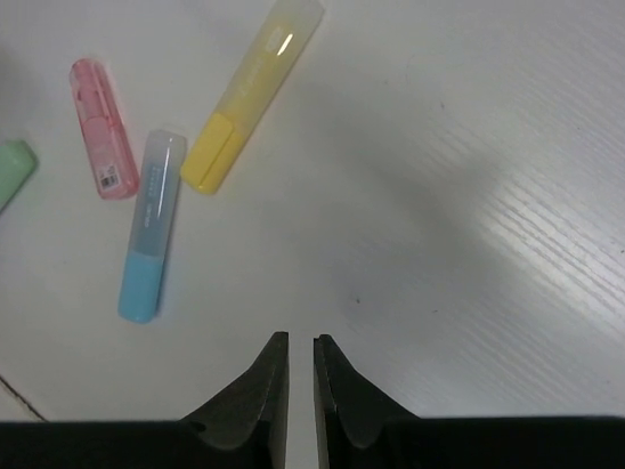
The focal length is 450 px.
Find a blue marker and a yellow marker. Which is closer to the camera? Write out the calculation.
Blue marker: at (151, 223), depth ≈ 26.7 cm
Yellow marker: at (248, 97), depth ≈ 23.5 cm
Depths: 23.5 < 26.7
Closer: yellow marker
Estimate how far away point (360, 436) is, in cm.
6.9
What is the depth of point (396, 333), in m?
0.243
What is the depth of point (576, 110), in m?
0.199
